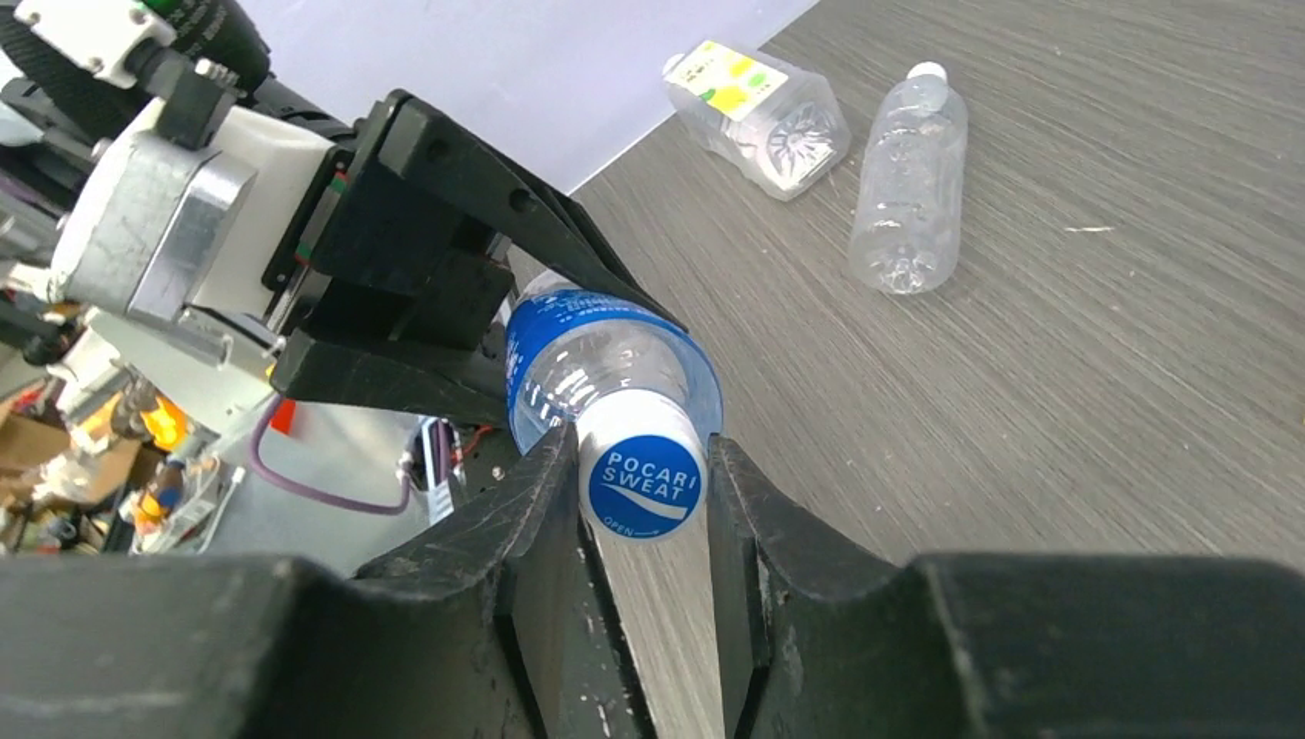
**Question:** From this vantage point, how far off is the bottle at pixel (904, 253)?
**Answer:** About 15.7 inches.

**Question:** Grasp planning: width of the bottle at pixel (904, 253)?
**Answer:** I'd put it at 2.4 inches.

